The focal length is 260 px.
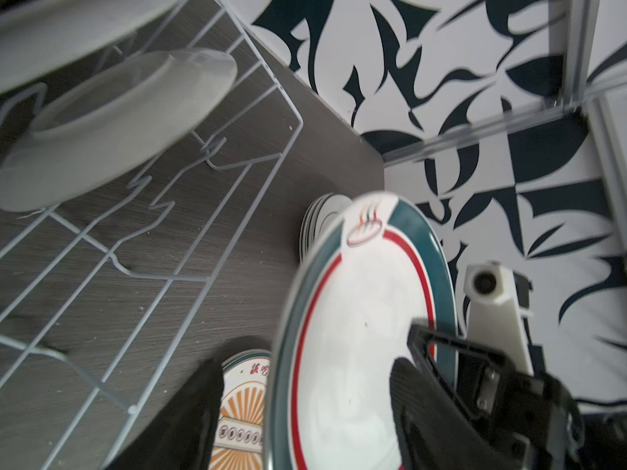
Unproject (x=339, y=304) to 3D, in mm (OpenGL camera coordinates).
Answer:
(13, -33, -135)

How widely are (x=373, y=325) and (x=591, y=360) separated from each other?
627 mm

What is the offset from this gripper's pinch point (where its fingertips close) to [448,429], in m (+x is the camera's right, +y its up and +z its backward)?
(0.035, 0.005, 0.033)

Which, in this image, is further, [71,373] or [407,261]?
[71,373]

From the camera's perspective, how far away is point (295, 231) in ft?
1.47

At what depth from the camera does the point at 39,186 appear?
0.13m

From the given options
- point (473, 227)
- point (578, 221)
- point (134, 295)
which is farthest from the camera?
point (473, 227)

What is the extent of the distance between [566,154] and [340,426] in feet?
2.49

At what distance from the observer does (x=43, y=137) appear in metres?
0.14

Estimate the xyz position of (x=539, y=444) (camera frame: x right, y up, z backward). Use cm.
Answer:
(13.4, -11.7, -16.7)

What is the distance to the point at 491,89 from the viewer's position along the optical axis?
59.5cm

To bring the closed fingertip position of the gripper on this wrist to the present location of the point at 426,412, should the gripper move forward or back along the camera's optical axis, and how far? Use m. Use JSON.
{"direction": "back", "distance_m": 0.027}

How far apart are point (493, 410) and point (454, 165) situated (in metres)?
0.68

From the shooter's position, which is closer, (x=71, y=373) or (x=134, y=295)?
(x=71, y=373)

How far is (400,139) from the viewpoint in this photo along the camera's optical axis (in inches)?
30.06

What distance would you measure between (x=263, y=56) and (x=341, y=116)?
0.916 feet

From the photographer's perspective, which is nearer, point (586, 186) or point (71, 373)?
point (71, 373)

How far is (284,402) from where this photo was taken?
0.313 feet

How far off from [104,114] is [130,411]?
0.771ft

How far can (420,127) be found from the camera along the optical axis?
71.6 centimetres

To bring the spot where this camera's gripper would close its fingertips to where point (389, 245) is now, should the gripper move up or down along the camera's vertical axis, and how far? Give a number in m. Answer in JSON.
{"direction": "up", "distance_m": 0.041}

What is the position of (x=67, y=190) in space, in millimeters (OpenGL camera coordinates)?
(-126, 21, -128)

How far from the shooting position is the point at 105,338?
22.9 centimetres

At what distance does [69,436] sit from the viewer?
0.675 feet

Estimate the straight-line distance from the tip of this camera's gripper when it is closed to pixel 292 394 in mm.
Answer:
11

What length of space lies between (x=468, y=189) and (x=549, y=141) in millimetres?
180

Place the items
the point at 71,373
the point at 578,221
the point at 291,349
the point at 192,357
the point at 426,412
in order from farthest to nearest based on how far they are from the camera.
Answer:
the point at 578,221, the point at 192,357, the point at 71,373, the point at 291,349, the point at 426,412
